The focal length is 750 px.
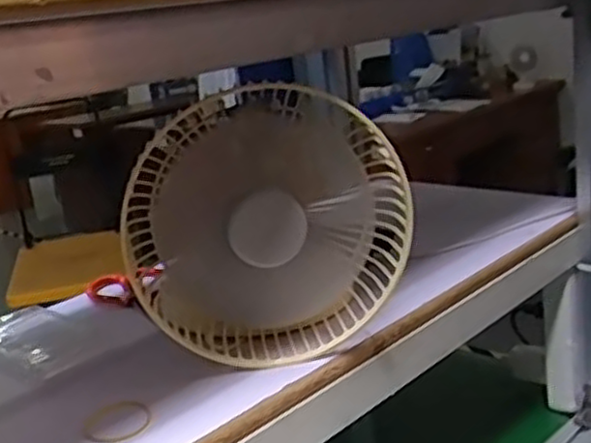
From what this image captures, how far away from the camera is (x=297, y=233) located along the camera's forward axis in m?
0.518

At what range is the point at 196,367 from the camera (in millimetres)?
542

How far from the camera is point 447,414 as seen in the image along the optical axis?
984mm

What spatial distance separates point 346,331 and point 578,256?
0.351 meters

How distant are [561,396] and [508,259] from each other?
0.246 meters

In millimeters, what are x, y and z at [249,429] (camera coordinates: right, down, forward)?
(-30, 134, 483)

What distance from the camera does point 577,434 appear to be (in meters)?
0.805

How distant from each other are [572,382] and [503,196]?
0.220 m

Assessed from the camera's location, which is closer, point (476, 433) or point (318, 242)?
point (318, 242)

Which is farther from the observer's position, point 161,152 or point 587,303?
point 587,303

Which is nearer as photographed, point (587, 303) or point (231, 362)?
point (231, 362)

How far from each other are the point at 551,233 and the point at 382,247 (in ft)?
0.812

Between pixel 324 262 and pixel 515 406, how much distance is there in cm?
45.6

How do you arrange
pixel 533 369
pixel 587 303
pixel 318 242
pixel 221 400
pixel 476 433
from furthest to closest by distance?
pixel 476 433 > pixel 533 369 > pixel 587 303 > pixel 318 242 > pixel 221 400

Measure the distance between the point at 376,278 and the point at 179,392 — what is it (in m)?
0.165

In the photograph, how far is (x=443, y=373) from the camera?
934mm

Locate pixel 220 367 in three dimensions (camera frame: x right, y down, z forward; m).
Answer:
(-0.054, 0.104, 0.537)

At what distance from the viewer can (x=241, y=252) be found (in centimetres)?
52.0

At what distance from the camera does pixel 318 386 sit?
52.1 centimetres

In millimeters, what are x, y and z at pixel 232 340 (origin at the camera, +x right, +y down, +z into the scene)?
(-47, 90, 568)

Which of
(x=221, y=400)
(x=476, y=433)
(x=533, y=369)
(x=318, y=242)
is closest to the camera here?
(x=221, y=400)

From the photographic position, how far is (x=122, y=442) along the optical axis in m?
0.465

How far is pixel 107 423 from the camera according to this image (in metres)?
0.476
